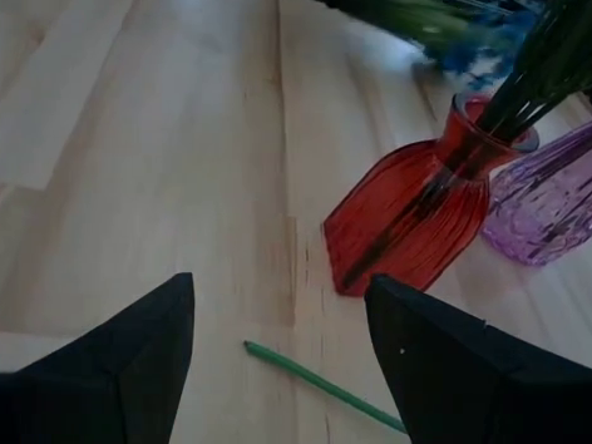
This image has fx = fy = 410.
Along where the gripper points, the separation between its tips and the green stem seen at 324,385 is 56 millimeters.
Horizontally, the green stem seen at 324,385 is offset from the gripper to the right.
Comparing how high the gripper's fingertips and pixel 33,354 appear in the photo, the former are higher.
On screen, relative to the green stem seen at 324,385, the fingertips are higher.
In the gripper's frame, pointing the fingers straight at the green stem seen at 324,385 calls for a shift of 26 millimeters to the right and 84 millimeters down.
